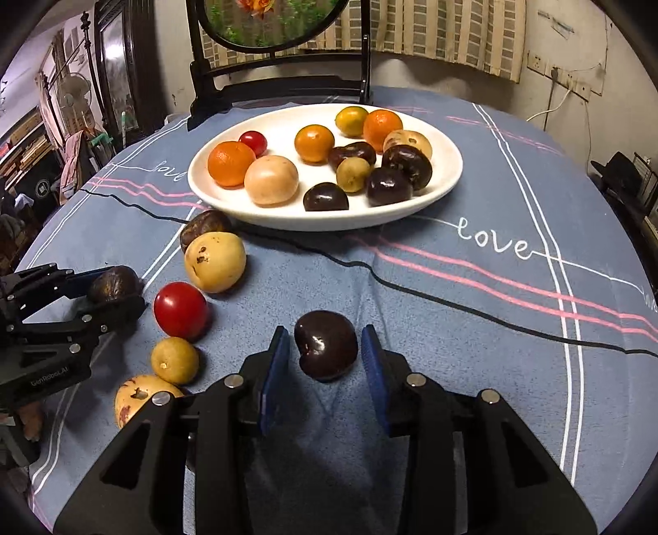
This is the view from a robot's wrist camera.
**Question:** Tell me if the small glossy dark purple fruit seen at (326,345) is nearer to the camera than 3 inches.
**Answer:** nope

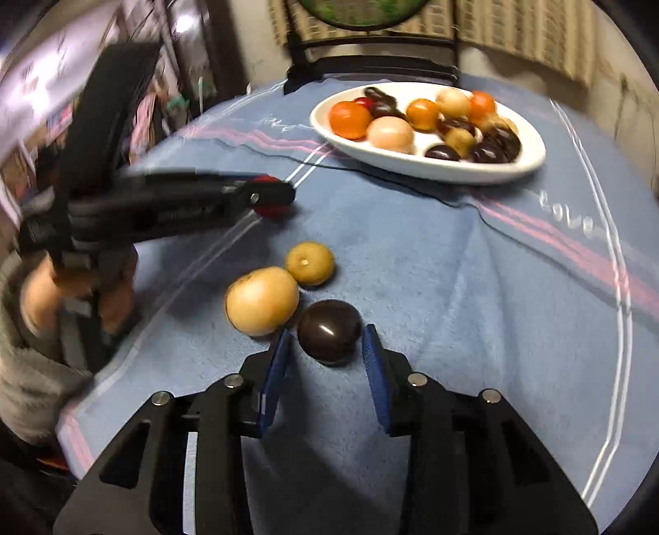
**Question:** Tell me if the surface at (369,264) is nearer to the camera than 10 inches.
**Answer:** yep

